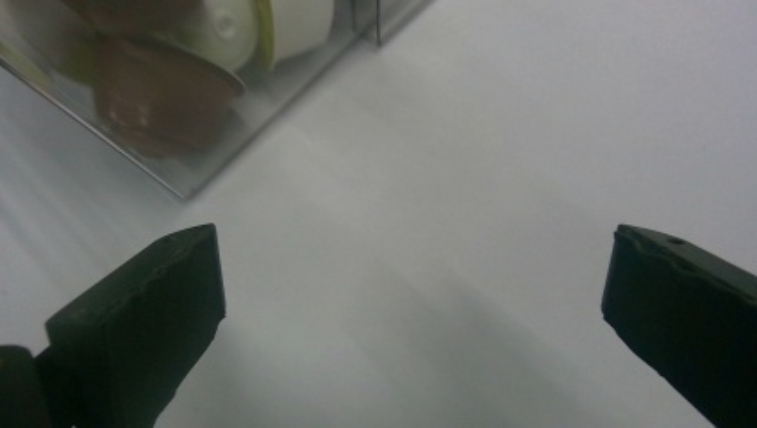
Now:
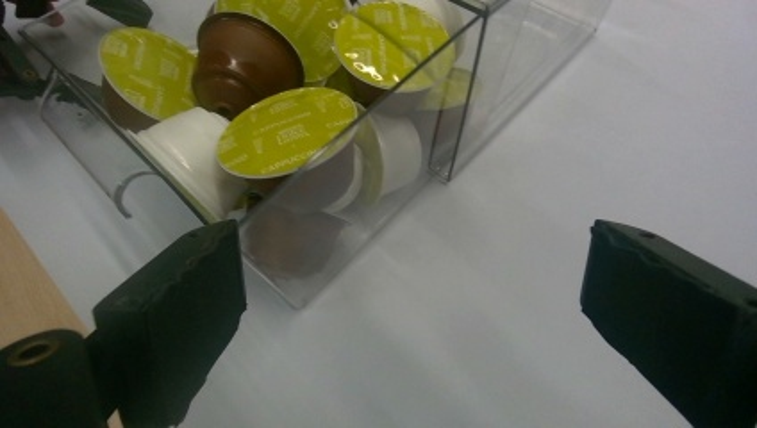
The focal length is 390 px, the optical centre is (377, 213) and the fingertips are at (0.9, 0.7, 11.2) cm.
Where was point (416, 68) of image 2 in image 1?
out of view
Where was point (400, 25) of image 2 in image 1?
out of view
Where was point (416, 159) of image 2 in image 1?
[324, 7]
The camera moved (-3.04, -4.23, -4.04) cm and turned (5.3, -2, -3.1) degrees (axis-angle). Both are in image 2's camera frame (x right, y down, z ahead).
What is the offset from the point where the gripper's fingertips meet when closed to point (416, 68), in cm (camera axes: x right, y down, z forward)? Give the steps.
Same point in image 1: out of view, so can't triangulate
Depth: about 13.5 cm
Right of the camera = (x - centre x) * depth / focal length = (416 - 377) * 13.5 / 390 = 1.4 cm
Down from the camera = (y - centre y) * depth / focal length = (68 - 213) * 13.5 / 390 = -5.0 cm
Offset = (right, down, depth) - fingertips = (1.4, -5.0, 13.5) - (0.9, 0.7, 11.2) = (0.5, -5.7, 2.3) cm
Would the fingertips close on that exact spot? no
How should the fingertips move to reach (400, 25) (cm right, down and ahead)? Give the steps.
Same point in image 1: out of view, so can't triangulate
Depth: about 17.5 cm
Right of the camera = (x - centre x) * depth / focal length = (400 - 377) * 17.5 / 390 = 1.0 cm
Down from the camera = (y - centre y) * depth / focal length = (25 - 213) * 17.5 / 390 = -8.4 cm
Offset = (right, down, depth) - fingertips = (1.0, -8.4, 17.5) - (0.9, 0.7, 11.2) = (0.1, -9.1, 6.3) cm
Would the fingertips close on that exact spot? no
